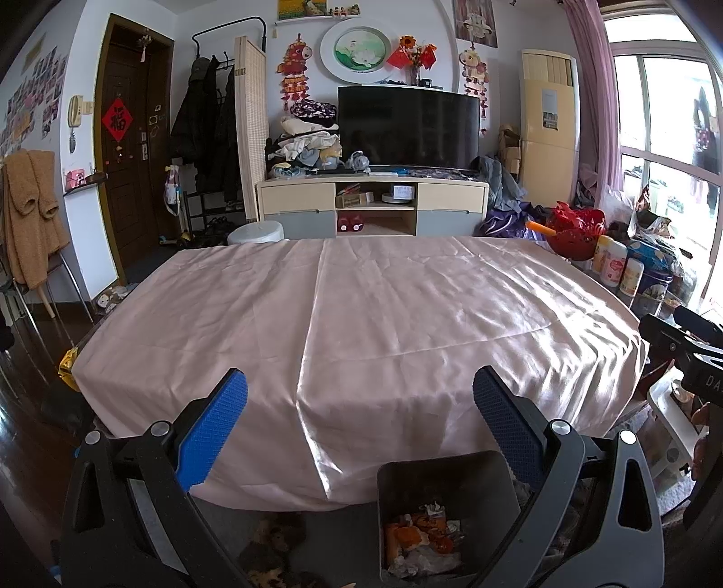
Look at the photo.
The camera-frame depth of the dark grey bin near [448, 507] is 40.5 cm.
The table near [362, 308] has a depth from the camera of 41.4 cm.
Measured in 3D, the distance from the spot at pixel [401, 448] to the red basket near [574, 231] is 65.5 cm.
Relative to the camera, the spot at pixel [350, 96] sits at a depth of 164.1 cm.
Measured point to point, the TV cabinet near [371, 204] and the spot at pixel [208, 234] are 128.6 cm apart.
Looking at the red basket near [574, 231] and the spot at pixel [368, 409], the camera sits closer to the spot at pixel [368, 409].
